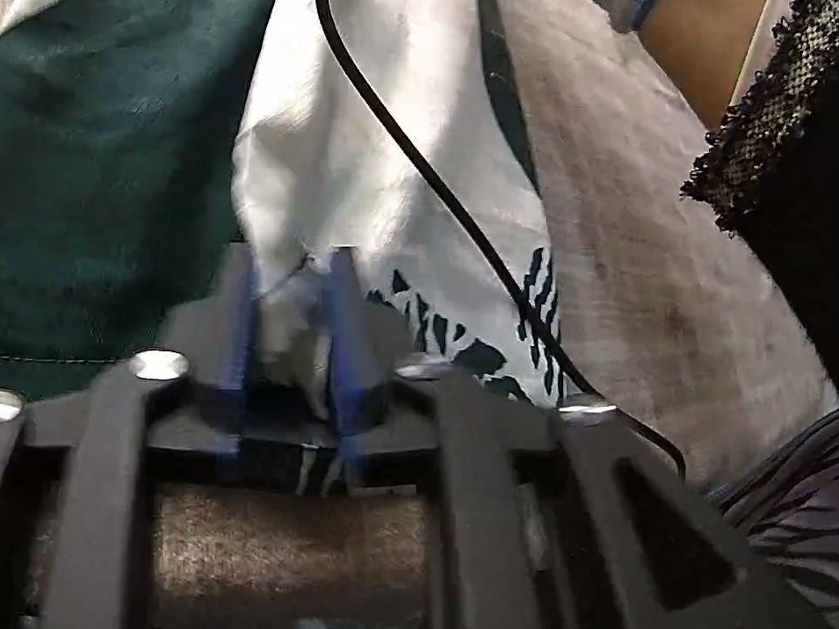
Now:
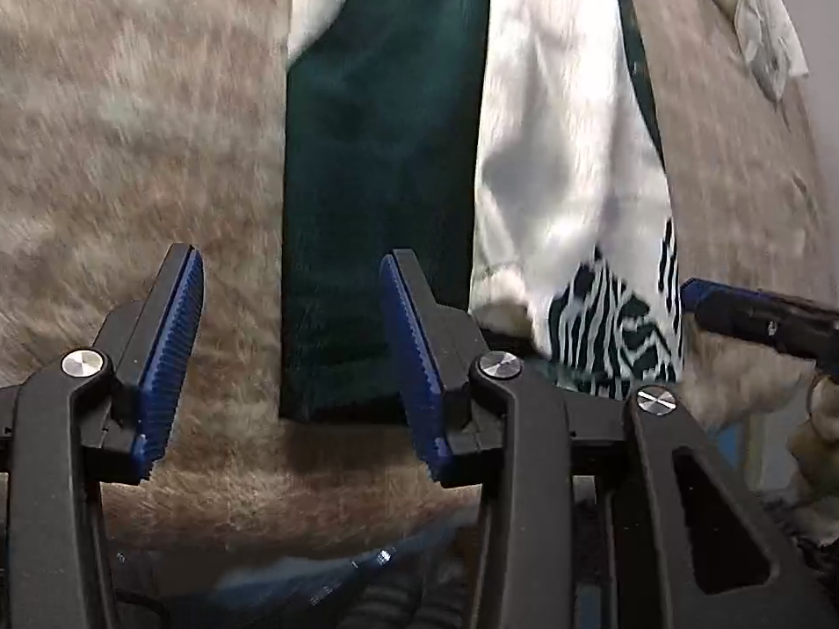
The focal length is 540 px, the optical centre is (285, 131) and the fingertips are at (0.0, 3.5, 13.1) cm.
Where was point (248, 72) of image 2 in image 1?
out of view
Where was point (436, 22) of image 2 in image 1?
[198, 17]
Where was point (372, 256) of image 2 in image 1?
[41, 244]
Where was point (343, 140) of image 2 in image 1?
[35, 119]
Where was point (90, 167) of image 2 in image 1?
out of view
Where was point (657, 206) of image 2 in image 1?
[520, 230]
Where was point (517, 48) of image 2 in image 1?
[305, 48]
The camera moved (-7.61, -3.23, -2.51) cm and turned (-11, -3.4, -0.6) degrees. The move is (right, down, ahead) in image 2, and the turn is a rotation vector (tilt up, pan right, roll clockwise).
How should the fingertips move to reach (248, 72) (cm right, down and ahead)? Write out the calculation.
In image 1: out of view, so can't triangulate
Depth by eye ≈ 16.3 cm
Right of the camera = (x - centre x) · depth / focal length = (248 - 285) · 16.3 / 540 = -1.1 cm
Down from the camera = (y - centre y) · depth / focal length = (72 - 131) · 16.3 / 540 = -1.8 cm
Offset = (right, down, depth) - fingertips = (-1.1, -1.8, 16.3) - (0.0, 3.5, 13.1) = (-1.1, -5.3, 3.2) cm
If I closed now, would that point be between the fingertips? no
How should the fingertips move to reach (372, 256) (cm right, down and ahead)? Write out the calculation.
In image 1: (41, 244)
Lens distortion: large, but it mostly cancels out here
Without the rotation = (41, 244) rotated by (11, 3.4, 0.6) degrees = (83, 135)
Disparity in x = 83 - 372 = -289 px
Pixels from centre = 83 - 285 = -202 px
Depth = (focal length · move right - pixels from centre · move ahead) / disparity = (540 · (-7.61) - (-202) · (-2.51)) / (-289) = (-4109.4 - 507.02) / (-289) = -4616.42 / (-289) = 16.0 cm
Right of the camera = (x - centre x) · depth / focal length = (372 - 285) · 16.0 / 540 = 2.6 cm
Down from the camera = (y - centre y) · depth / focal length = (256 - 131) · 16.0 / 540 = 3.7 cm
Offset = (right, down, depth) - fingertips = (2.6, 3.7, 16.0) - (0.0, 3.5, 13.1) = (2.6, 0.2, 2.9) cm
If I closed now, would that point be between the fingertips? no
